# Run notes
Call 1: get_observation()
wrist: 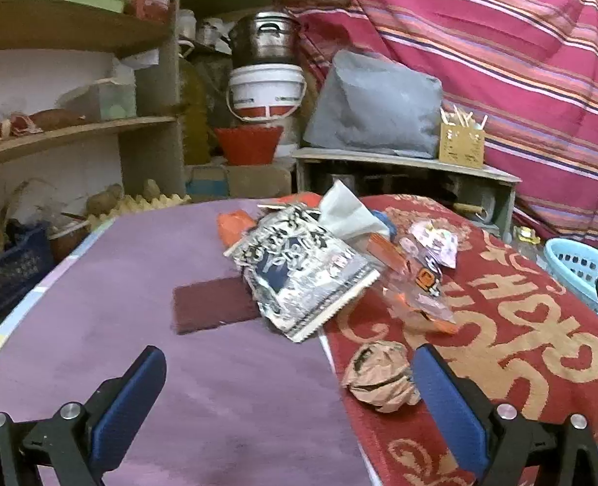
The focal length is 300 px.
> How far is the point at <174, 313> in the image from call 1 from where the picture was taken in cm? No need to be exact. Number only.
24
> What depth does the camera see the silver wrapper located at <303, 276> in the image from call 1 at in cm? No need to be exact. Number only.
25
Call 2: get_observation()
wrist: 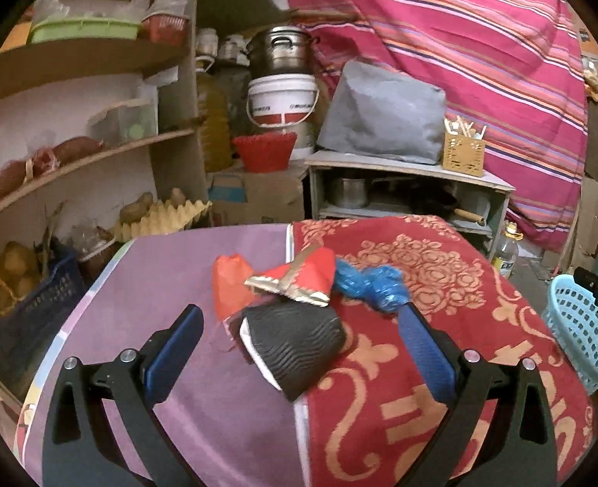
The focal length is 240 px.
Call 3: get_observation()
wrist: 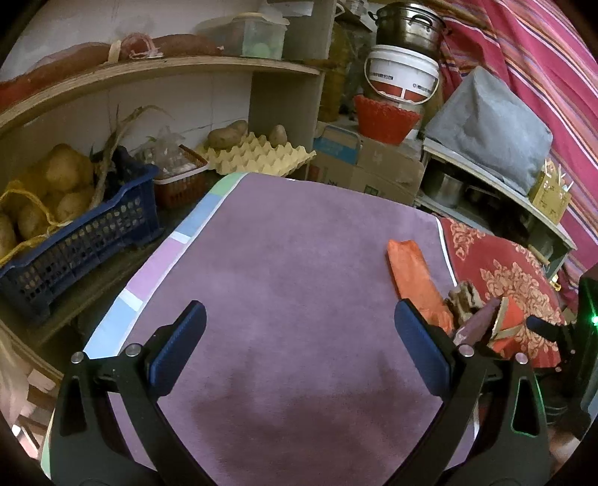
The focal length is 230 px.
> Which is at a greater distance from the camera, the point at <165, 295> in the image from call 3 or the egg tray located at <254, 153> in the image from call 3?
egg tray located at <254, 153> in the image from call 3
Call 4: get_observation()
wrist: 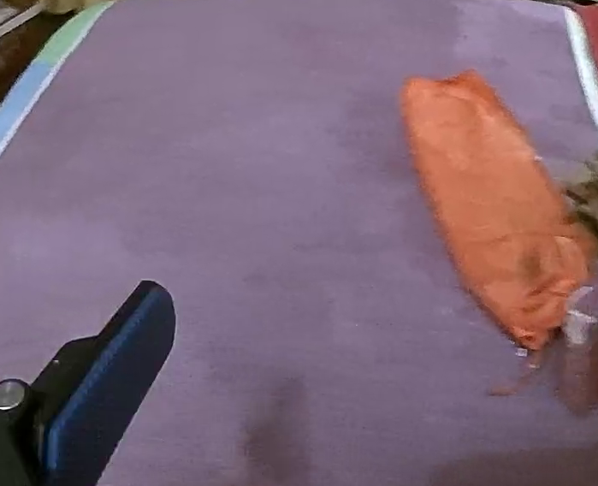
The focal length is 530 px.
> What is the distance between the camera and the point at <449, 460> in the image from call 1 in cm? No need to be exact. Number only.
12
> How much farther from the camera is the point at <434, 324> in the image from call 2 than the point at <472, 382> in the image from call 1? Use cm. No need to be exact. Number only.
16
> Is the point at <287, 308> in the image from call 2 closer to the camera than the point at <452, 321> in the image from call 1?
Yes
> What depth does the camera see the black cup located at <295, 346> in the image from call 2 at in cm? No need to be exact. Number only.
17
